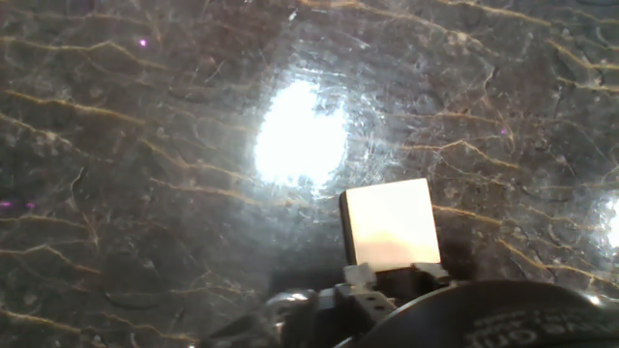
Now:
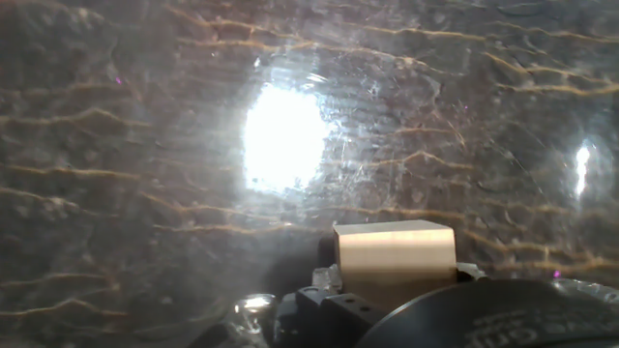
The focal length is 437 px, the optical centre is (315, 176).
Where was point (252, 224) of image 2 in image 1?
[259, 194]
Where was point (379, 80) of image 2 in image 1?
[426, 54]
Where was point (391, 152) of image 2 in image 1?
[427, 136]
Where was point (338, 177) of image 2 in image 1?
[364, 156]
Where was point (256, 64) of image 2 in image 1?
[291, 17]
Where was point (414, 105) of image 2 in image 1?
[461, 87]
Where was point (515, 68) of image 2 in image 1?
[580, 62]
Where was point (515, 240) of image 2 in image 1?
[556, 259]
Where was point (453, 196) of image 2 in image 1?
[492, 197]
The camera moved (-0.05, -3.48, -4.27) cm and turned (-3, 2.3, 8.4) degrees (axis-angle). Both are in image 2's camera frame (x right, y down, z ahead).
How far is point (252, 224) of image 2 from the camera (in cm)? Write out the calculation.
Match in image 1: (259, 194)
Lens distortion: small
With the camera's turn undone = (259, 194) rotated by (3, -2.3, -8.4) degrees = (243, 181)
Disparity in y = 181 - 224 = -43 px
Pixels from centre = 181 - 176 = 5 px
Depth = (focal length * move down - pixels from centre * move ahead) / disparity = (437 * (-3.48) - 5 * (-4.27)) / (-43) = (-1520.76 - (-21.35)) / (-43) = -1499.41 / (-43) = 34.9 cm
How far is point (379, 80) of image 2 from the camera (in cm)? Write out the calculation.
Match in image 1: (426, 54)
Lens distortion: small
With the camera's turn undone = (426, 54) rotated by (3, -2.3, -8.4) degrees = (389, 16)
Disparity in y = 16 - 80 = -64 px
Pixels from centre = 16 - 176 = -160 px
Depth = (focal length * move down - pixels from centre * move ahead) / disparity = (437 * (-3.48) - (-160) * (-4.27)) / (-64) = (-1520.76 - 683.2) / (-64) = -2203.96 / (-64) = 34.4 cm
